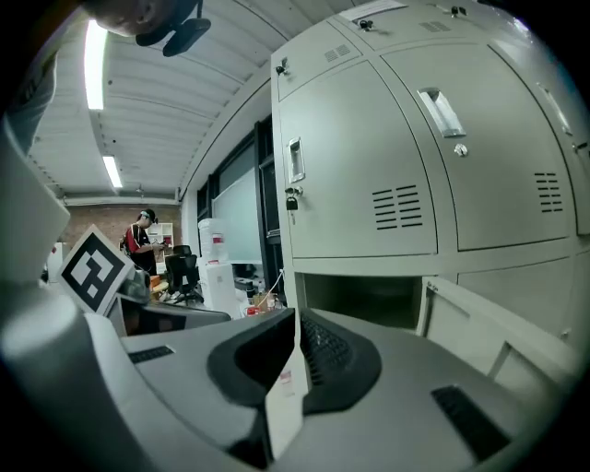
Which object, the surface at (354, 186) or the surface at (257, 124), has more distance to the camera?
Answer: The surface at (257, 124)
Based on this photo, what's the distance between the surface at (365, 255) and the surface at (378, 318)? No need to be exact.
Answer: 331 millimeters
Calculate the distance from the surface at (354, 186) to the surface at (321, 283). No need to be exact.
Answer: 282 millimeters
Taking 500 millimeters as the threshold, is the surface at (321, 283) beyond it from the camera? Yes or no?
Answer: No
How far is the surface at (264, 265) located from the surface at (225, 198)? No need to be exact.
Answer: 1508 millimeters
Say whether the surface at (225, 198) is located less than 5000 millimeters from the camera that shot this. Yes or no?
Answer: Yes
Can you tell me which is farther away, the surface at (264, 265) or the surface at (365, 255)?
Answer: The surface at (264, 265)
